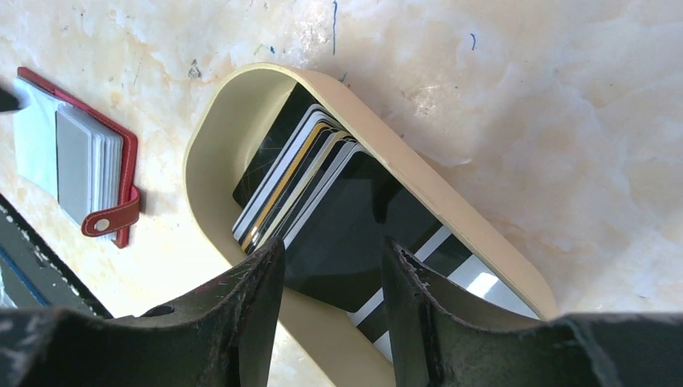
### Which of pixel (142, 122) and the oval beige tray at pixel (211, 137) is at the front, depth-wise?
The oval beige tray at pixel (211, 137) sits closer.

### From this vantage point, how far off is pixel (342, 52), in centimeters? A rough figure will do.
Its depth is about 17 cm.

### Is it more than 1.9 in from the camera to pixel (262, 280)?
yes

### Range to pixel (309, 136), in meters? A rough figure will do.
0.15 m or so.

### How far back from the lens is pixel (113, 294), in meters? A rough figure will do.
Around 0.33 m.

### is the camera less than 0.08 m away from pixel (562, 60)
no

